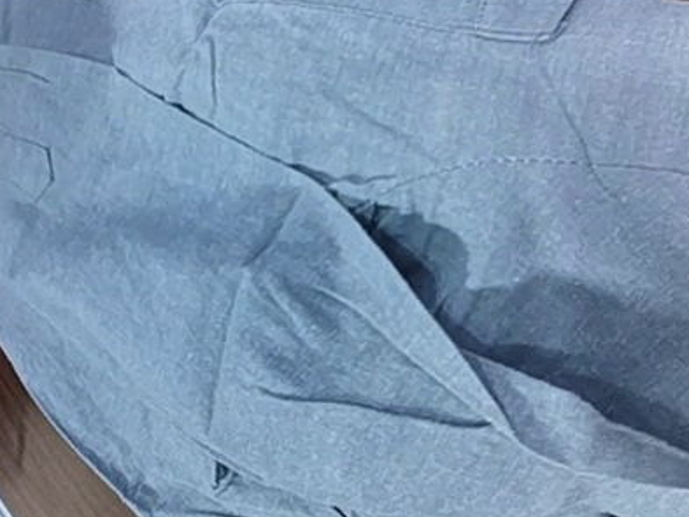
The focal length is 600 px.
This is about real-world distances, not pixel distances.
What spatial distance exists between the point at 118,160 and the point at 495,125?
15.8 centimetres

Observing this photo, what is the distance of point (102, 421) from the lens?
280mm

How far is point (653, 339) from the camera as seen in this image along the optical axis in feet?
0.41

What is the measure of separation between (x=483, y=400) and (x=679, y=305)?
5.1 centimetres

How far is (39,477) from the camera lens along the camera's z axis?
0.35m

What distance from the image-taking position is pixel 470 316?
148 millimetres

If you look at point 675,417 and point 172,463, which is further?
point 172,463

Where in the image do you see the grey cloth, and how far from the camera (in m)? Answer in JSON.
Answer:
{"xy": [463, 254], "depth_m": 0.148}

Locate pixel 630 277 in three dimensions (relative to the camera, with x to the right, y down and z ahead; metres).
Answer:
(0.067, 0.004, 0.129)

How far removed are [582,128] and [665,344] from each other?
0.179ft

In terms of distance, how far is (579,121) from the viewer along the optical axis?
13.3 centimetres

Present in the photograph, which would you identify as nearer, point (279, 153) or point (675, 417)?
point (675, 417)

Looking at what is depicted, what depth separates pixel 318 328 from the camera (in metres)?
0.16

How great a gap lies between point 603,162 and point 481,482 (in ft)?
0.27

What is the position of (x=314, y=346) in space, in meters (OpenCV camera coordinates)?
(-0.008, 0.024, 0.160)

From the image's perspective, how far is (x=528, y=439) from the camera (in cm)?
12.6

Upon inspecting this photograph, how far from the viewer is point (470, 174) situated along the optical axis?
14.7cm
